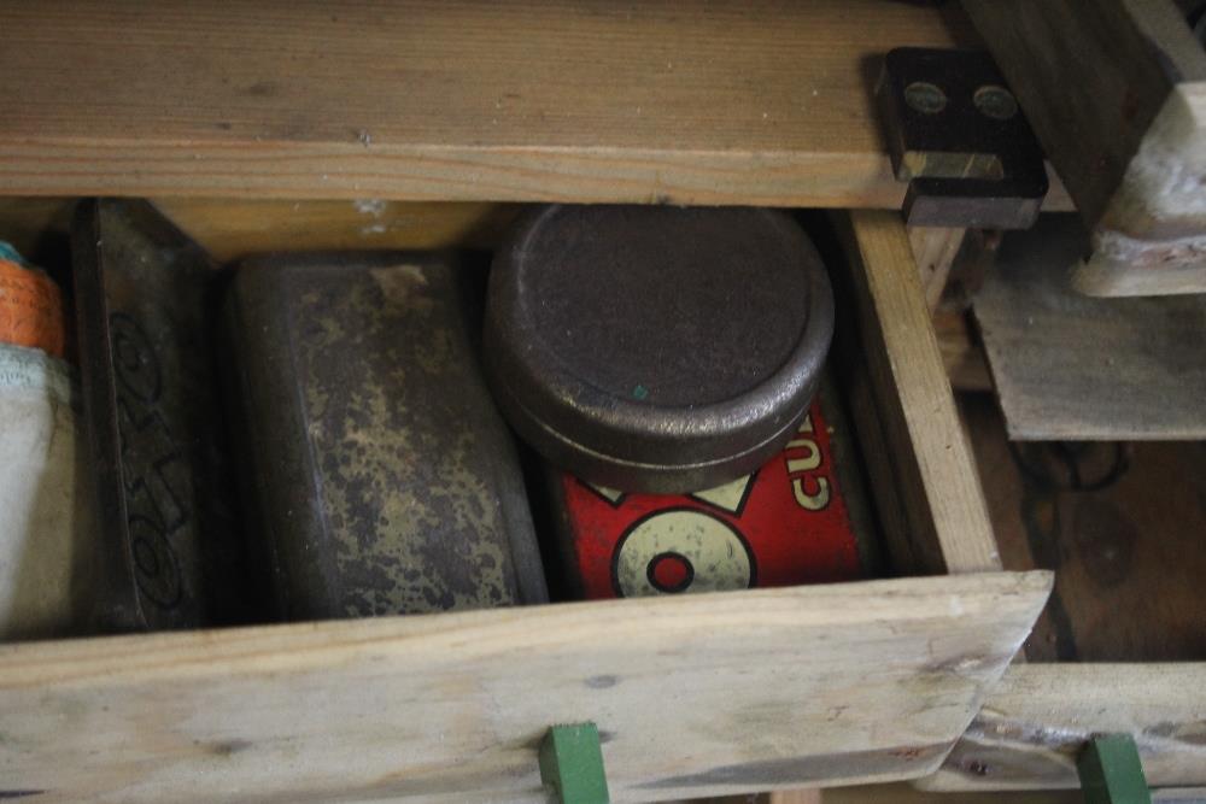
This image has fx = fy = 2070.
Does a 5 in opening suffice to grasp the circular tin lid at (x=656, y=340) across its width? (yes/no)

yes

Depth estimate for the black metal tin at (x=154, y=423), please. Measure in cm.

approx. 52.9 cm

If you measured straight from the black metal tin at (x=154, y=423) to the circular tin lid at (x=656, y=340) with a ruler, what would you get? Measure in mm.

approx. 130 mm

